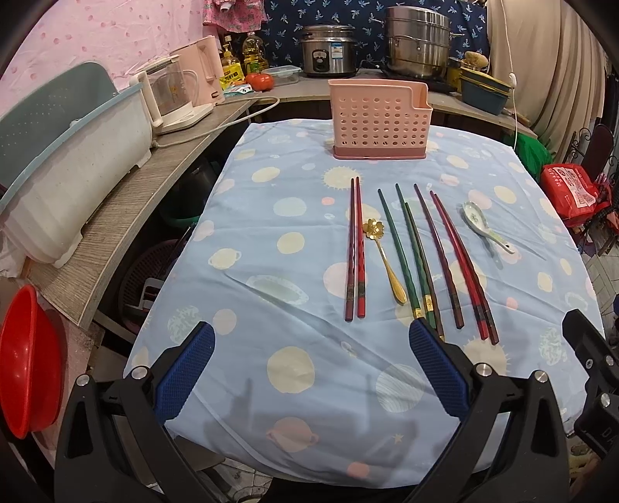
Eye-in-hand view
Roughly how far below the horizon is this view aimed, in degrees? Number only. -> 51
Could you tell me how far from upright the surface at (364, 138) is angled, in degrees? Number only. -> 1
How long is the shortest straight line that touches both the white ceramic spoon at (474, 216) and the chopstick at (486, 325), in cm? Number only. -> 4
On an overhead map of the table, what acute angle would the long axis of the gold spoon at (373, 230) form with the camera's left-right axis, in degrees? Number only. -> 77
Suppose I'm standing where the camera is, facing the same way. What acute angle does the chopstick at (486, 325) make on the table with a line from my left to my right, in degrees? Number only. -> 80
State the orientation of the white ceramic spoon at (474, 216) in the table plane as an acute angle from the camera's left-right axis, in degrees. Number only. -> 80
